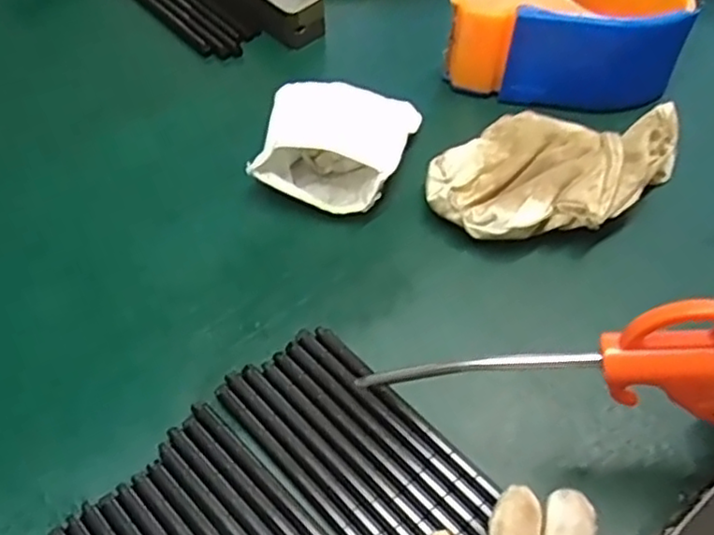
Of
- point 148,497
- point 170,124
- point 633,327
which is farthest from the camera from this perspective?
point 170,124

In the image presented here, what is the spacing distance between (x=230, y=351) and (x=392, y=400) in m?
0.085

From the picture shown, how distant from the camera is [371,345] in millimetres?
331

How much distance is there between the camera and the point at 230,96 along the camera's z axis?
45.5 cm

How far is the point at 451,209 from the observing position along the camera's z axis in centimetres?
36.7

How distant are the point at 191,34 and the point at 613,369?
37.6 cm

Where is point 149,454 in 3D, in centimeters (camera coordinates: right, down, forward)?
(-9.4, 8.5, 30.0)

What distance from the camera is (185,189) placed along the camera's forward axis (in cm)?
39.9

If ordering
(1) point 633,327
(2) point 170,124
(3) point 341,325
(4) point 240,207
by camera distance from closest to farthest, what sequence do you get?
(1) point 633,327 → (3) point 341,325 → (4) point 240,207 → (2) point 170,124

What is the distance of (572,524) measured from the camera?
26.7 centimetres

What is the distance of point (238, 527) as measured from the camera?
280 mm

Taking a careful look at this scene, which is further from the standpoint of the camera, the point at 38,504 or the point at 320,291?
the point at 320,291

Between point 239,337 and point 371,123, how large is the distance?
5.84 inches

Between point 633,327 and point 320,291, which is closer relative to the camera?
point 633,327

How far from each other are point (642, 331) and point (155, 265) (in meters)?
0.246

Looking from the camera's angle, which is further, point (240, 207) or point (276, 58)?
point (276, 58)

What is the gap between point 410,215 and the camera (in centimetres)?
38.6

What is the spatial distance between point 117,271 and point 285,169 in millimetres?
112

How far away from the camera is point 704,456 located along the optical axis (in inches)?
11.93

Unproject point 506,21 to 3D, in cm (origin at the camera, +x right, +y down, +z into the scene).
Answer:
(8.6, -14.2, 39.7)

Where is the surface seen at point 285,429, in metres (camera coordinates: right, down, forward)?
(-0.032, 0.073, 0.304)

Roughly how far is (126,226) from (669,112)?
310mm

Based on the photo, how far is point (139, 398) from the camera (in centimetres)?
31.9
